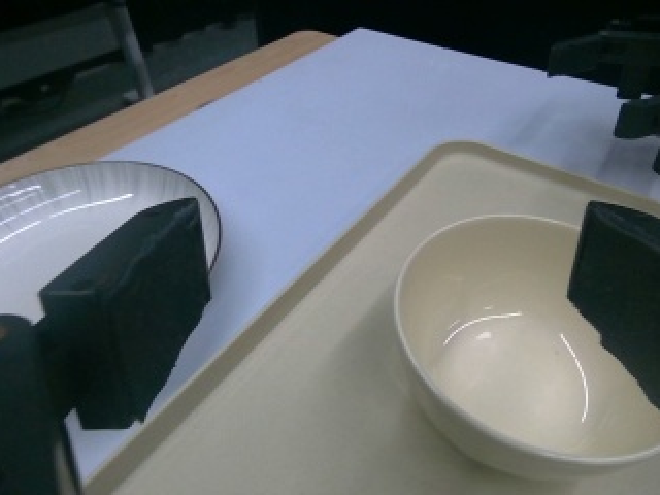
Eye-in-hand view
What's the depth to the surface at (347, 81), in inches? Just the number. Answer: 19.0
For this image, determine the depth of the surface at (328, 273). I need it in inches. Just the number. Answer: 11.0
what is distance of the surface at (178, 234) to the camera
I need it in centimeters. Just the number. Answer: 8.5
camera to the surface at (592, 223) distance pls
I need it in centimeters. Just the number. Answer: 8.4
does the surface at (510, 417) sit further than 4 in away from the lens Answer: Yes.
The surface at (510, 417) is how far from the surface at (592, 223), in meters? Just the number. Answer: 0.159
